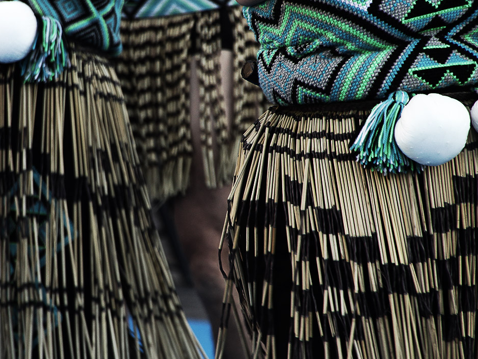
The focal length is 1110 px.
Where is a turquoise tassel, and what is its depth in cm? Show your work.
Pixel: (383, 138)
Opposite edges: (382, 172), (389, 93)
Span in the image = sqrt((389 - 382)^2 + (172 - 93)^2) = 79 px
True span ≈ 12.0 cm
Distance = focal length * true span / span in the image = 1110 * 12.0 / 79 = 168.6 cm
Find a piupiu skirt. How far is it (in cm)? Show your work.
Pixel: (39, 226)
Opposite edges: (0, 66), (72, 357)
Span in the image = sqrt((72 - 0)^2 + (357 - 66)^2) = 300 px
True span ≈ 57.9 cm
Distance = focal length * true span / span in the image = 1110 * 57.9 / 300 = 214.2 cm
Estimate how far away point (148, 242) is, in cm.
223.3
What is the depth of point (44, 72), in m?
2.119
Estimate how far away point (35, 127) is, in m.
2.156
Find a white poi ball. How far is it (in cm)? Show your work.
Pixel: (432, 129)
Opposite edges: (398, 147), (468, 110)
Span in the image = sqrt((468 - 398)^2 + (147 - 110)^2) = 79 px
True span ≈ 11.7 cm
Distance = focal length * true span / span in the image = 1110 * 11.7 / 79 = 164.4 cm
